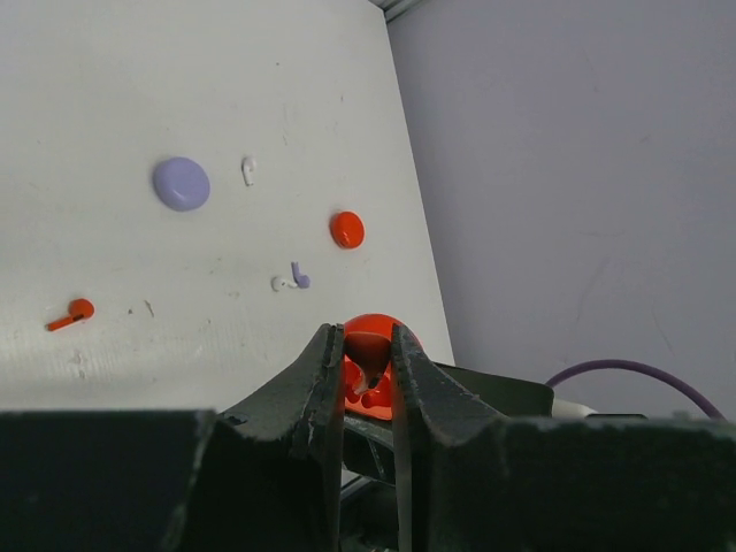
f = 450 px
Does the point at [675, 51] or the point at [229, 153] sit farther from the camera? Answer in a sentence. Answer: Of the point at [675, 51] and the point at [229, 153], the more distant from the viewpoint is the point at [675, 51].
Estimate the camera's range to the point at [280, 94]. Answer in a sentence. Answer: By my estimate, the point at [280, 94] is 55.1 cm from the camera.
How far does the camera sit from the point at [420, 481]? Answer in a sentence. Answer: The picture puts the point at [420, 481] at a depth of 6.6 cm.
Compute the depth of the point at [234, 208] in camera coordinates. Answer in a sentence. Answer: From where the picture was taken, the point at [234, 208] is about 46.9 cm away.
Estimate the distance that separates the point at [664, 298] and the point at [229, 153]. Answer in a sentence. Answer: From the point at [664, 298] to the point at [229, 153] it is 57.9 cm.
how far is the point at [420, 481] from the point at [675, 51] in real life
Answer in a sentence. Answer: The point at [420, 481] lies at a distance from the point at [675, 51] of about 71.0 cm.
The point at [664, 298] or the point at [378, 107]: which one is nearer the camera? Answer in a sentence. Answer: Measured from the camera, the closer of the point at [664, 298] and the point at [378, 107] is the point at [664, 298].
